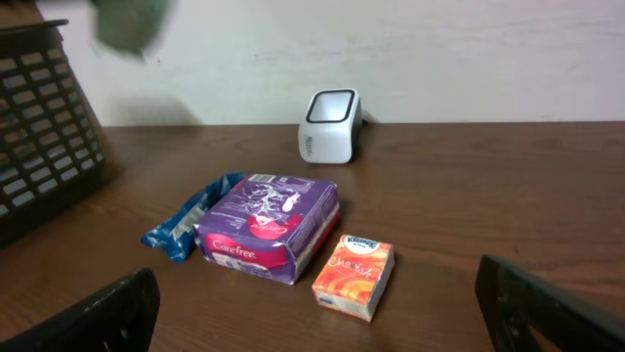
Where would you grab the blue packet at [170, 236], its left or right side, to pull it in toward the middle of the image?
right
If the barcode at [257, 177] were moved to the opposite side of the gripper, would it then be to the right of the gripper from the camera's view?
yes
